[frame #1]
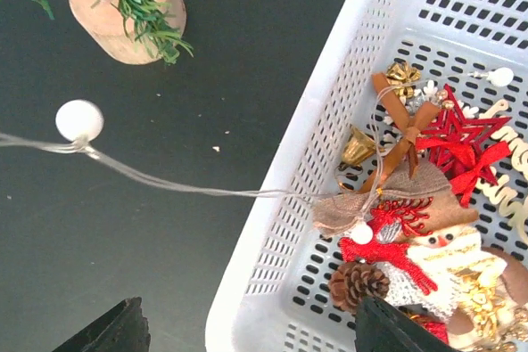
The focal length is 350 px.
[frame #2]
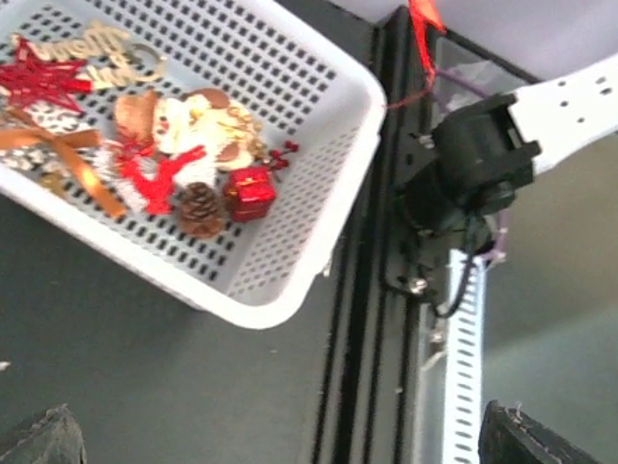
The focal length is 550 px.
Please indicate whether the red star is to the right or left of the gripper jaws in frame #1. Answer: right
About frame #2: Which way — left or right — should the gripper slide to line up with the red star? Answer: left
